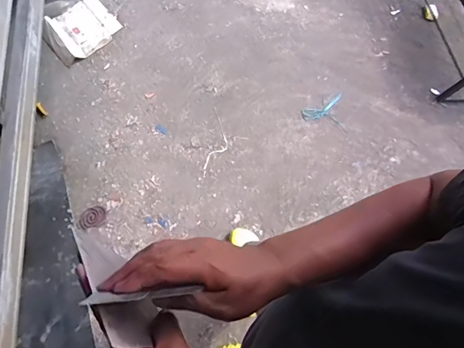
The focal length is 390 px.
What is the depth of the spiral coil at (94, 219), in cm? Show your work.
Edges: (79, 217), (106, 217)
Real size ~ 11.3 cm
Size in pixels = 106 - 79 = 27 px
Distance from the camera = focal length * real size / size in pixels = 390 * 11.3 / 27 = 163.2 cm
